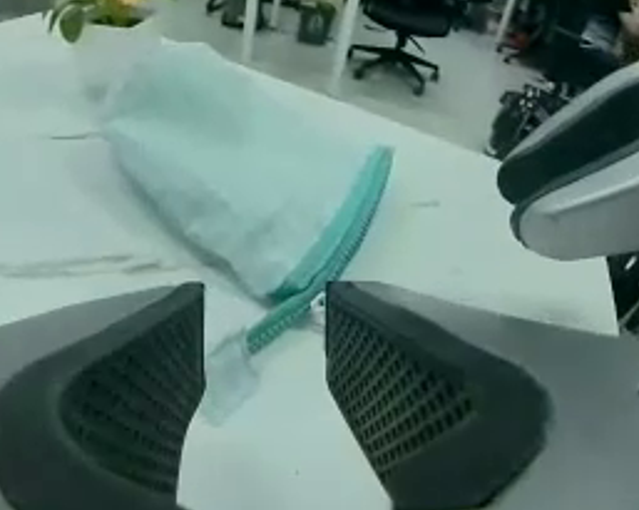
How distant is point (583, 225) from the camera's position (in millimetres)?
117

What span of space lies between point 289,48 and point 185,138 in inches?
99.93

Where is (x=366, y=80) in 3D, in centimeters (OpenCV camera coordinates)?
(32.9, -107.7, 221.8)

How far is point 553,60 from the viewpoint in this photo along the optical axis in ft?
5.851

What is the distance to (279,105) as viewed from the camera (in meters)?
0.257

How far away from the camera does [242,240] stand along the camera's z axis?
18.3 cm

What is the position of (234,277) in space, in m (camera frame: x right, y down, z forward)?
(-0.042, 0.012, 0.193)

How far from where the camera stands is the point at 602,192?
0.112m

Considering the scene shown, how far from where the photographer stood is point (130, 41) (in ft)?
0.753

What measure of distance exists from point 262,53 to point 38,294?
245.9 cm

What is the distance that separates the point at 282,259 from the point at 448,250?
0.368ft

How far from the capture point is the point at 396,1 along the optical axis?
6.539 feet

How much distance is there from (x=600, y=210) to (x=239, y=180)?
16.3cm

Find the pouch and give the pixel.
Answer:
(225, 145)

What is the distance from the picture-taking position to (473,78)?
2.553m

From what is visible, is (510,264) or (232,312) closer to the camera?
(232,312)

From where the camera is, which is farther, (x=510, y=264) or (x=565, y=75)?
(x=565, y=75)

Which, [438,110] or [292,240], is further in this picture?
[438,110]
